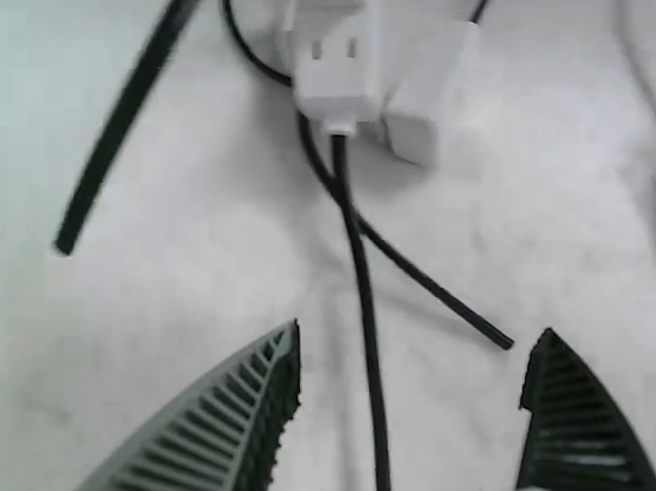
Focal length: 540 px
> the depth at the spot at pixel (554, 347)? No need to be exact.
about 114 mm
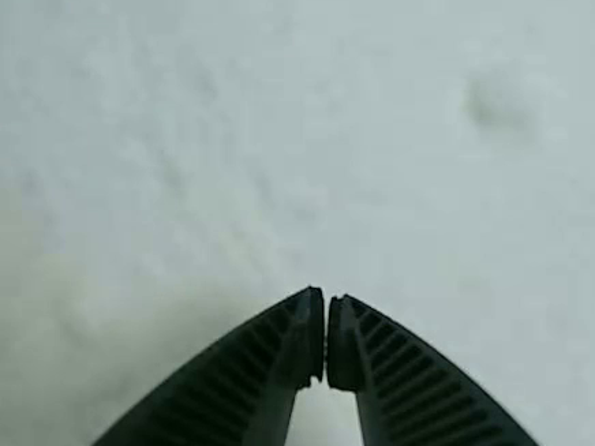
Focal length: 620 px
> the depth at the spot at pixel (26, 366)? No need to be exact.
about 172 mm
